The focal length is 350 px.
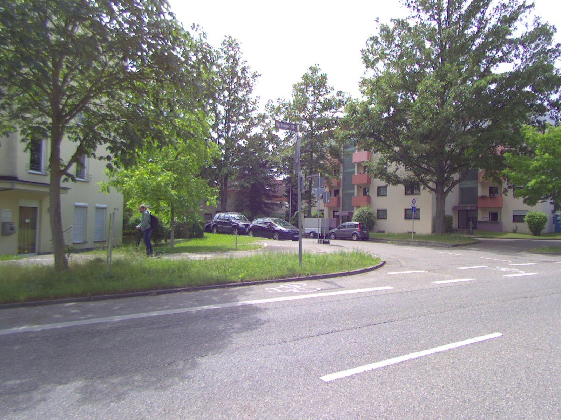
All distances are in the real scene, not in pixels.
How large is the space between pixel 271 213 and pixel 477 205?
24.3 metres

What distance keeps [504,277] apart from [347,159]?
3847 cm

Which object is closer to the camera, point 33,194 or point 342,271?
point 342,271

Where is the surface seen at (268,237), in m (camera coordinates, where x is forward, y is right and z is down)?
(20.87, -0.70, 1.57)

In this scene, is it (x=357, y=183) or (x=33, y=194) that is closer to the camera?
(x=33, y=194)

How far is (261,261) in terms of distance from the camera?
961 cm

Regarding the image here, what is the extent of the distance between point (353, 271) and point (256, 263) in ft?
9.50

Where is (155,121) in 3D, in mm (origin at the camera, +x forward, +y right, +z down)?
(8320, -2952, -2025)

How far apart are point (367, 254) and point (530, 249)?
11929 mm

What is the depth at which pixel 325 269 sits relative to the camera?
31.8ft

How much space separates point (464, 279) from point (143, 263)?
829cm

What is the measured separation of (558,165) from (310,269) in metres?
18.7

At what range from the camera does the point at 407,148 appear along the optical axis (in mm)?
27344

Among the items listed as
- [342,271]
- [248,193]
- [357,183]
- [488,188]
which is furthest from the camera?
[248,193]

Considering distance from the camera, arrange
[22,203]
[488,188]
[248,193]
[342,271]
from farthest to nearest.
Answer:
[248,193] > [488,188] > [22,203] > [342,271]

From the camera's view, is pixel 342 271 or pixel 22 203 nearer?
pixel 342 271

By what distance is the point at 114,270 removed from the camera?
308 inches

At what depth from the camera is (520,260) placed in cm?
1315

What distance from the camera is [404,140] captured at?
32.1 m

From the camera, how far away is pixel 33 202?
16.6 m

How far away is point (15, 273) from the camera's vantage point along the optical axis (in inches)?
283

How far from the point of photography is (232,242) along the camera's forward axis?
15828mm

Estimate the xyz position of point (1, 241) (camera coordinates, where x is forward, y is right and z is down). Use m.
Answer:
(14.94, -11.70, 1.26)
